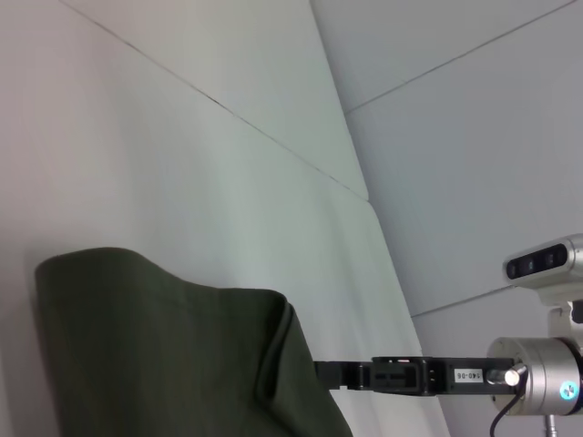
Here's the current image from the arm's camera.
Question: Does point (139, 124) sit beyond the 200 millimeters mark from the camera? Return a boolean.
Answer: true

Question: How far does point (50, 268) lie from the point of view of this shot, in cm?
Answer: 26.6 centimeters

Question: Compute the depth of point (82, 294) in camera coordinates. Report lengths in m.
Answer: 0.263 meters

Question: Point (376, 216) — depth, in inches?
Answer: 36.0 inches

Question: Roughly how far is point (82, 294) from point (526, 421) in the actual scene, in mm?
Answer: 727 millimeters

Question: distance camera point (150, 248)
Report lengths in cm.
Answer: 34.9 centimeters

